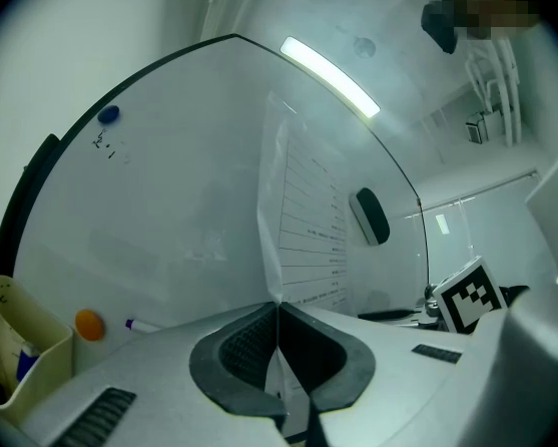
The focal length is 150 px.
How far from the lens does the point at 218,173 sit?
16.4 cm

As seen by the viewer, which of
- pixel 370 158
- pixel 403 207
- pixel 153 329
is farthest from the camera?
pixel 403 207

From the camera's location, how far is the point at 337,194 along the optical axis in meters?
0.252

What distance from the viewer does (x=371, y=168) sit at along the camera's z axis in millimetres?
398

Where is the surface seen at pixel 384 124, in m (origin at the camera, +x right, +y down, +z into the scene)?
(1.752, -1.661, 1.999)

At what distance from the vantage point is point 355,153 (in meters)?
0.363

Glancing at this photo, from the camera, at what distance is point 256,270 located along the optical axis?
160mm

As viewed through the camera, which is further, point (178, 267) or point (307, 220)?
point (307, 220)

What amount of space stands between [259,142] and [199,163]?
0.308ft

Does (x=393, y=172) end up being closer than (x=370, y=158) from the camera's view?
No

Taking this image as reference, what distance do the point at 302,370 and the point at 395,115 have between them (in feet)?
10.181

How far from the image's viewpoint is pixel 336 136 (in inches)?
13.05

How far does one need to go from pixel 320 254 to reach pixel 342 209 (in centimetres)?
10.7

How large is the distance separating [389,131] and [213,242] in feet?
10.486

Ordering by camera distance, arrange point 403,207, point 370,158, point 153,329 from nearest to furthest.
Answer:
point 153,329 < point 370,158 < point 403,207

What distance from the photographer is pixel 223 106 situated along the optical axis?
191 millimetres

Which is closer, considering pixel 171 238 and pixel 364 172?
pixel 171 238

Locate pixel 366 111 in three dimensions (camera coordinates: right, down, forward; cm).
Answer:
(95.7, -123.5, 132.9)

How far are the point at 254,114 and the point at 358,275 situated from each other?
32.3cm

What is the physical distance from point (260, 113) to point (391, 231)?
0.428m

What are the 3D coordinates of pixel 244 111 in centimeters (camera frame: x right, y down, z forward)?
(-5.3, -17.8, 20.7)

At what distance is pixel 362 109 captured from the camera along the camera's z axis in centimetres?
132.3

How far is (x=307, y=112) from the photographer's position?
0.296m
